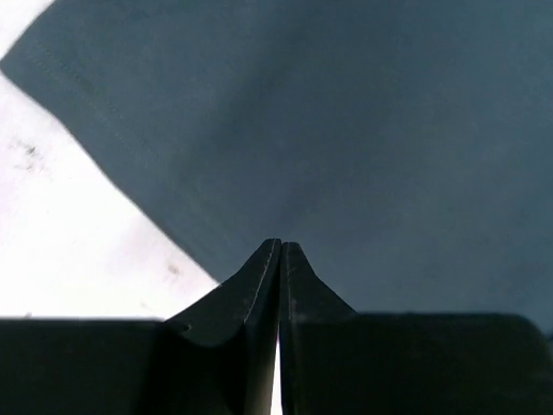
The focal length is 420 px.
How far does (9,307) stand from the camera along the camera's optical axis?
0.760ft

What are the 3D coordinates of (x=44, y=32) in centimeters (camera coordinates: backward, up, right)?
(-16.7, 6.9, -9.2)

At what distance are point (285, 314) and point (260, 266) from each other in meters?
0.032

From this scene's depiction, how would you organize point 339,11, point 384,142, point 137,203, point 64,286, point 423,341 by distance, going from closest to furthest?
point 423,341 → point 339,11 → point 384,142 → point 137,203 → point 64,286

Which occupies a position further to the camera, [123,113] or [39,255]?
[39,255]

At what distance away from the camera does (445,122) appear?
0.172m

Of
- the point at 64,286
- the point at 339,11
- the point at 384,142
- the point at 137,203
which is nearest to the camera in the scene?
the point at 339,11

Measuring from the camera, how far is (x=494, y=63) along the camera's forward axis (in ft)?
0.524

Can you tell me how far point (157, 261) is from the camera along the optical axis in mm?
213

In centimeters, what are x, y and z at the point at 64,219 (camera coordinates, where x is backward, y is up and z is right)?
(-20.5, -0.6, -10.2)

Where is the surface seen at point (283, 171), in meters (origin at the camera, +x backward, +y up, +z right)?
(-0.187, 0.016, 0.004)

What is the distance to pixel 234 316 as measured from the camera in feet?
0.271

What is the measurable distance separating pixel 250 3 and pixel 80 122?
0.291 feet

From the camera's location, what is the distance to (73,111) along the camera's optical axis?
18.1 cm

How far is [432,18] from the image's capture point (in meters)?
0.153

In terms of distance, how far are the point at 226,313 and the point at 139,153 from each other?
124mm

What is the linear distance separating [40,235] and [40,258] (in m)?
0.014

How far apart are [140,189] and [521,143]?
0.561ft

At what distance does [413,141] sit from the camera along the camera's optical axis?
0.176m

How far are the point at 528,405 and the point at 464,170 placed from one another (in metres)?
0.167

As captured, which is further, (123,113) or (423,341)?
(123,113)

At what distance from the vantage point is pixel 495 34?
0.154 metres
